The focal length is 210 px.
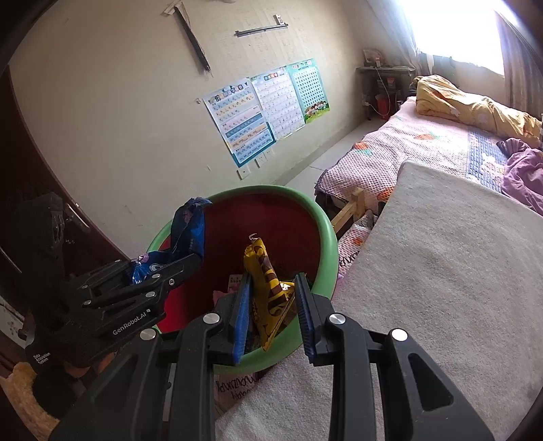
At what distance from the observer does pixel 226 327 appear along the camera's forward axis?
7.6cm

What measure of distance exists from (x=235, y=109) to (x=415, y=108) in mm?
1397

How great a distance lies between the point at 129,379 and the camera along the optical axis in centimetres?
4.4

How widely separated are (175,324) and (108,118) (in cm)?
121.3

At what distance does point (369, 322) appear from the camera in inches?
6.95

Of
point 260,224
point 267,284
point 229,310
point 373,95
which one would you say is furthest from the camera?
point 373,95

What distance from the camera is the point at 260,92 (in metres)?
1.312

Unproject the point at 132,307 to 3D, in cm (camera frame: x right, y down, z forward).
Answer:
(-8.3, 4.7, 9.8)

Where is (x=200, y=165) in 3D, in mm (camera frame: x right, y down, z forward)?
(-472, -419, 1285)

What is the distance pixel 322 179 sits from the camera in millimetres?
875

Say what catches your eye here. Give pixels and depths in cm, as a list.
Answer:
- yellow candy wrapper (266, 291): 11.3 cm

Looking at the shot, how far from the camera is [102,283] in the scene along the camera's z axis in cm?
13.4

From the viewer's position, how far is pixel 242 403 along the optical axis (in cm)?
15.5

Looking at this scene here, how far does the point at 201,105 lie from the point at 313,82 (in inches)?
42.96

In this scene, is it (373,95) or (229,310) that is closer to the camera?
(229,310)

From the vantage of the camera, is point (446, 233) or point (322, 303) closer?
point (322, 303)

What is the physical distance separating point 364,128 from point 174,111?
205.0 centimetres

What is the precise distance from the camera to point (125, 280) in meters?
0.156
